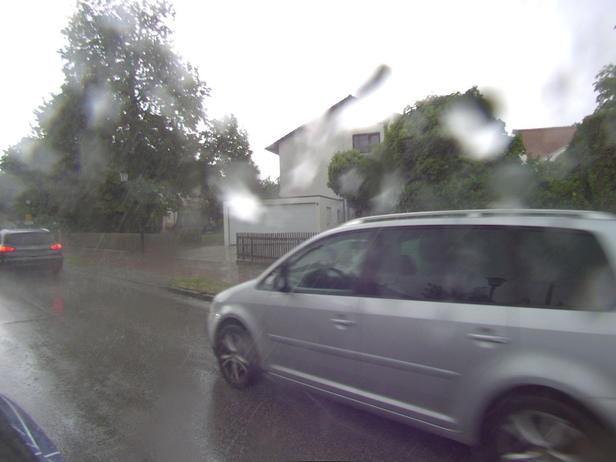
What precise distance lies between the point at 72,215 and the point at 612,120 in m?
29.0

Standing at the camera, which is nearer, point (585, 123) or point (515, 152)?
point (585, 123)

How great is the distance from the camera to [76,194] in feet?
88.8

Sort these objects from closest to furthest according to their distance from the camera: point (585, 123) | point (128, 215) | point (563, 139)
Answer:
point (585, 123)
point (128, 215)
point (563, 139)

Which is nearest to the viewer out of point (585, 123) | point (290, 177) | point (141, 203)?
point (585, 123)

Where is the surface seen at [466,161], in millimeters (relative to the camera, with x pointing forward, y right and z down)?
(8537, 3602, -1527)

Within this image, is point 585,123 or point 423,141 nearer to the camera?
point 585,123

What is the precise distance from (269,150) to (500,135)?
21534 mm

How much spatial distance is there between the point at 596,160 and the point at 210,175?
21212mm

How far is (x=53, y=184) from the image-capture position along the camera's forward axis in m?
26.1

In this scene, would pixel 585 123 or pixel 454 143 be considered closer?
pixel 585 123

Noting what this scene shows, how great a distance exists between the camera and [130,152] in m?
23.2

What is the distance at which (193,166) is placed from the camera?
26527 millimetres

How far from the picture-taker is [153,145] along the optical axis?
87.1ft

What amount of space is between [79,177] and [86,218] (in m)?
4.77

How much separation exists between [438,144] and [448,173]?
2.23 feet

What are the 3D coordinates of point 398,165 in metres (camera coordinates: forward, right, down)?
(9.58, 2.30, -1.61)

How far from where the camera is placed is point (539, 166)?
8.13 meters

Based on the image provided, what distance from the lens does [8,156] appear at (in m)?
47.5

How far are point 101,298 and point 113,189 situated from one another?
54.9 ft

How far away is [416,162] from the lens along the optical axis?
915 centimetres

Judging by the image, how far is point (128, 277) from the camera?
509 inches

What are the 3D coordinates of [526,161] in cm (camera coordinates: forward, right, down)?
(839, 490, -151)
